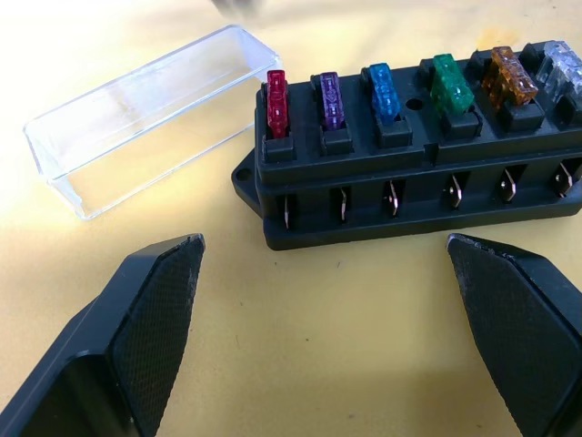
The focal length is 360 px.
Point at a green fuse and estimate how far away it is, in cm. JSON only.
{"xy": [451, 96], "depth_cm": 9.1}
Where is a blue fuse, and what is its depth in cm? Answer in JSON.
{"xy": [385, 97], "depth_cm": 9.5}
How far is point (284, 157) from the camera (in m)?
0.10
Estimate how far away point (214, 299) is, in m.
0.11
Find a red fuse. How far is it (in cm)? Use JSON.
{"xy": [277, 122], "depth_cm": 9.9}
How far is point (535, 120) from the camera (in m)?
0.09
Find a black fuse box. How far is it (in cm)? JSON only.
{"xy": [429, 172], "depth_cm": 9.5}
